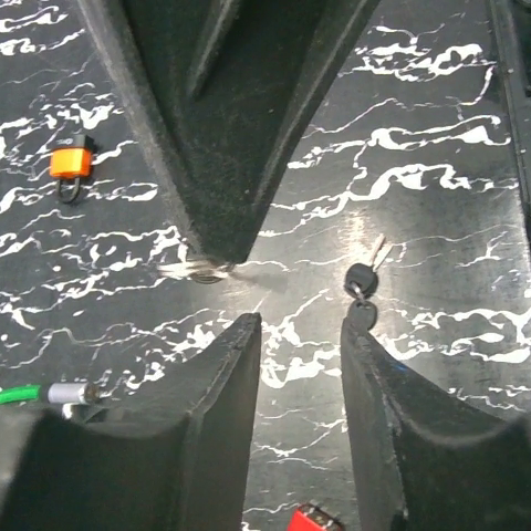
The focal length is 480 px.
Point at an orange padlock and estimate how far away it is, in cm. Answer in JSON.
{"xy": [71, 157], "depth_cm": 49.8}
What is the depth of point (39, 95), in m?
0.56
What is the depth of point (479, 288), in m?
0.36
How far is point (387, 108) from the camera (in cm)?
41.9
